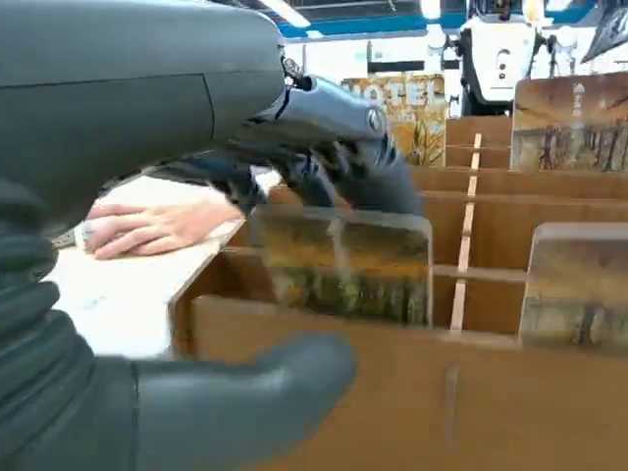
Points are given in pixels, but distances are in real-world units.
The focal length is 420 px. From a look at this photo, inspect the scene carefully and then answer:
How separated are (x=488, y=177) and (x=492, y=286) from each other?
0.07m

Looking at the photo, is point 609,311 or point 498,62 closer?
point 609,311

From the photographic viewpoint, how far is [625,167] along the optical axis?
16.7 cm

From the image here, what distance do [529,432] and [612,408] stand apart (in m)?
0.02

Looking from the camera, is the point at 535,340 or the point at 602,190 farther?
the point at 602,190

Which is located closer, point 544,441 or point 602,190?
point 544,441

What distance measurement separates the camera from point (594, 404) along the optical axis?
0.337 feet

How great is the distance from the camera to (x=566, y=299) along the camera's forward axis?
97 millimetres

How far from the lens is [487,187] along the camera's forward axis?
0.18 meters

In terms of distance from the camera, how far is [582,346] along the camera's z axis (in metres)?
0.10

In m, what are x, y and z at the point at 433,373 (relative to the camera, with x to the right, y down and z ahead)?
(0.034, 0.039, 0.117)

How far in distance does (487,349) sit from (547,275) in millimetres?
28

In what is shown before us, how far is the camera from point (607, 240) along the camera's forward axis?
8.3 centimetres

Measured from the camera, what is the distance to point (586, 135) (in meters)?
0.17

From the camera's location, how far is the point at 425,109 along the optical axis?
0.19 meters

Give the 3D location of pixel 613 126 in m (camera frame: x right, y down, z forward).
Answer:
(0.123, -0.045, 0.162)

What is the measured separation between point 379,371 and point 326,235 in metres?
0.04
